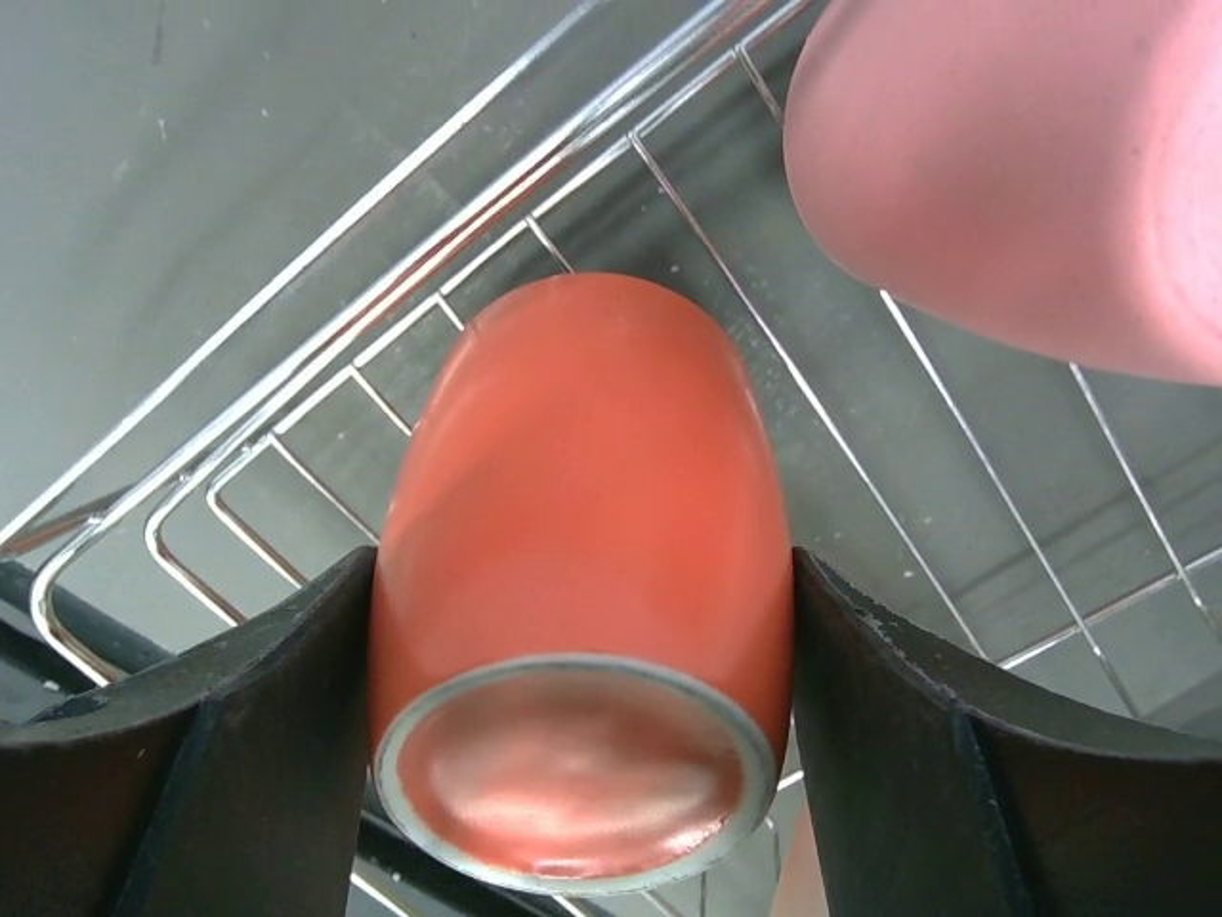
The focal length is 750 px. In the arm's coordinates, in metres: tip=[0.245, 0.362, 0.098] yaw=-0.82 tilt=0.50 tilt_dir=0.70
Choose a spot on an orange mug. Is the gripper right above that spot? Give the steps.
Orange mug: pixel (583, 625)
Where the gripper would land: (592, 566)
Offset right in the picture ≈ -0.001 m
Offset up in the picture ≈ 0.019 m, after correcting for the viewing angle (in raw pixels, the point is below the landing spot)
Picture right, in the arm's axes = (cos(yaw), sin(yaw)) = (cos(-0.82), sin(-0.82)) = (0.682, -0.731)
Picture up, in the arm's axes = (-sin(yaw), cos(yaw)) = (0.731, 0.682)
Move = offset right * picture right + offset up * picture up = -0.001 * (0.682, -0.731) + 0.019 * (0.731, 0.682) = (0.013, 0.014) m
Target = tip + move = (0.245, 0.362) + (0.013, 0.014) = (0.258, 0.376) m
Distance to move = sqrt(0.013^2 + 0.014^2) = 0.019 m
Lined up (within 0.02 m)? 0.019 < 0.02, so yes
